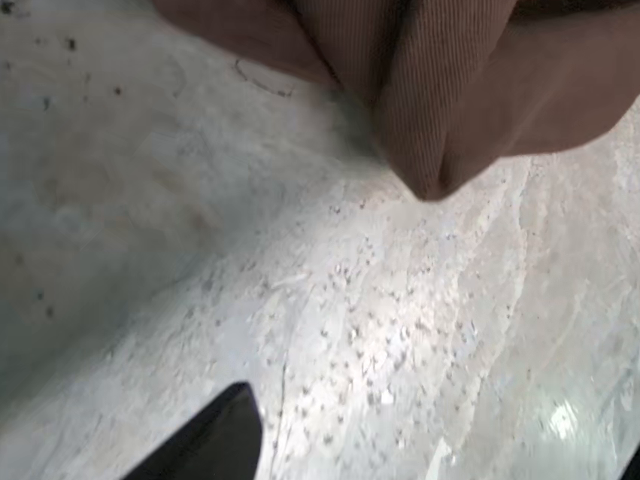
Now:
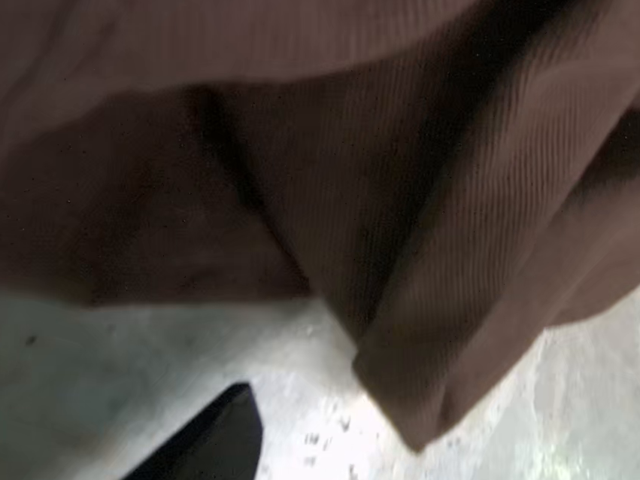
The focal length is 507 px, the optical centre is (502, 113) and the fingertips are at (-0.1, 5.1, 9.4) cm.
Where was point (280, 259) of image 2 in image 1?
[308, 47]
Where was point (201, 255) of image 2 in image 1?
[246, 25]
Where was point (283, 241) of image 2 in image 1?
[310, 29]
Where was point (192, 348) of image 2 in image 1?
[239, 121]
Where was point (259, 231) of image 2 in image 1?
[289, 21]
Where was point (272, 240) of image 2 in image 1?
[301, 29]
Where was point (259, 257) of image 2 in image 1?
[290, 41]
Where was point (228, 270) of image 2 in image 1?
[266, 42]
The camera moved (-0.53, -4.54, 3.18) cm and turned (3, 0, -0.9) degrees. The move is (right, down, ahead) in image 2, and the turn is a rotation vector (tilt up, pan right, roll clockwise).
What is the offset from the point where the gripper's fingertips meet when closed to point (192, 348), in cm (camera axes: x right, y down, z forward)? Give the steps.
Match in image 1: (239, 121)
Lens distortion: small
With the camera's turn undone = (239, 121) rotated by (-3, 0, 0.9) degrees = (238, 143)
Shift in y = 143 - 348 = -205 px
Pixels from centre = 143 - 113 = 30 px
Depth = (focal length × move down - pixels from centre × move ahead) / shift = (507 × (-4.54) - 30 × 3.18) / (-205) = (-2301.78 - 95.4) / (-205) = -2397.18 / (-205) = 11.7 cm
Right of the camera ≈ -7.2 cm
Down from the camera ≈ 5.1 cm
From the fingertips = (right, down, depth) - fingertips = (-7.2, 5.1, 11.7) - (-0.1, 5.1, 9.4) = (-7.1, 0.0, 2.3) cm
Between the fingers? no
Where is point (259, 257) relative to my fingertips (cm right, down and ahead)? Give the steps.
Match in image 1: (290, 41)
Lens distortion: small, but non-square pixels can throw off triangulation
Depth ≈ 13.1 cm
Right of the camera ≈ -6.3 cm
Down from the camera ≈ 3.5 cm
From the fingertips = (right, down, depth) - fingertips = (-6.3, 3.5, 13.1) - (-0.1, 5.1, 9.4) = (-6.2, -1.6, 3.7) cm
Between the fingers? no
